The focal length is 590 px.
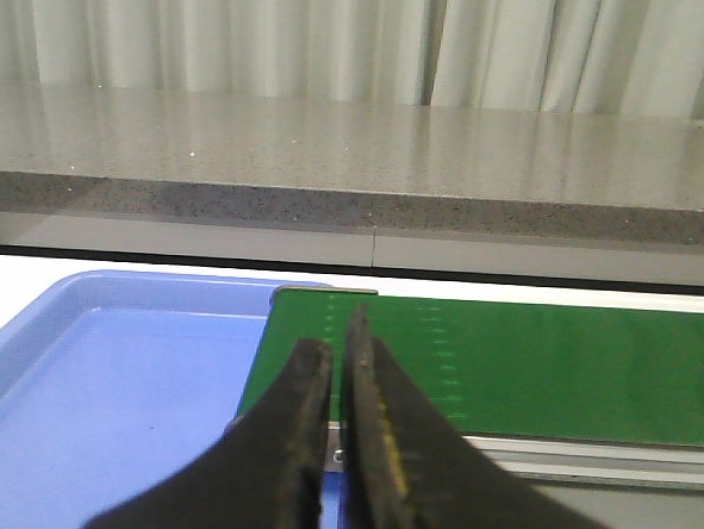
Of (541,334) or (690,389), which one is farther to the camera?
(541,334)

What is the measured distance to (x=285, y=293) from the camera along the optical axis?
0.434 m

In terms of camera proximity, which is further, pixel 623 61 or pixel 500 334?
pixel 623 61

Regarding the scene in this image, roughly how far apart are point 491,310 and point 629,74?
0.863 meters

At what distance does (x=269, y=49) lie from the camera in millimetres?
1053

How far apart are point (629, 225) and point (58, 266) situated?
1.906ft

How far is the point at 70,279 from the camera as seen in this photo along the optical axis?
506 mm

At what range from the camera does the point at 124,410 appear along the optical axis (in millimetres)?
406

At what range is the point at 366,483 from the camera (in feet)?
0.262

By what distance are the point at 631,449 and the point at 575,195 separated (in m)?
0.354

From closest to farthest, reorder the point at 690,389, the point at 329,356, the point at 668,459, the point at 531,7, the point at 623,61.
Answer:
the point at 329,356, the point at 668,459, the point at 690,389, the point at 531,7, the point at 623,61

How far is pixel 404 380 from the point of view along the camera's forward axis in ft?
0.310

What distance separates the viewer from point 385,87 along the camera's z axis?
1067mm

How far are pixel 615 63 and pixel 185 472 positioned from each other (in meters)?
1.172

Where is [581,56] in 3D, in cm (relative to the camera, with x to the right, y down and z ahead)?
(40.3, -36.5, 103.3)

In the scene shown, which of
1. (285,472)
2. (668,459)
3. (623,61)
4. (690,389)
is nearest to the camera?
(285,472)

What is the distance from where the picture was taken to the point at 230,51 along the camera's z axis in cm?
106.2

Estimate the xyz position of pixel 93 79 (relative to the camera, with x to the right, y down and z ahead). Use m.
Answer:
(-0.474, -0.340, 1.067)

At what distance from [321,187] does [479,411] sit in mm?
332

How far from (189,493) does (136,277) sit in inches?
19.81

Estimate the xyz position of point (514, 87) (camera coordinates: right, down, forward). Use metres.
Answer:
(0.290, -0.317, 1.050)

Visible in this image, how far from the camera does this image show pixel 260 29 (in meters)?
1.040

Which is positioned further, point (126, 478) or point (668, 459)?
point (126, 478)
